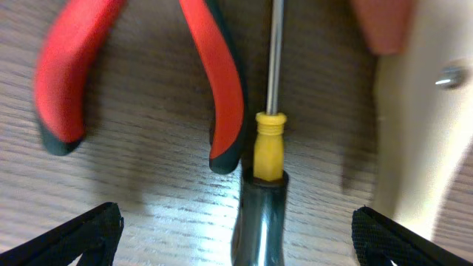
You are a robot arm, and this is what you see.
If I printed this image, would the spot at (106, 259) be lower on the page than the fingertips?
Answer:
yes
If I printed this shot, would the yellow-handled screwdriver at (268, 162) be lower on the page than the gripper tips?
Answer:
no
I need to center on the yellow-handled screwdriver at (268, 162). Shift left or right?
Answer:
right
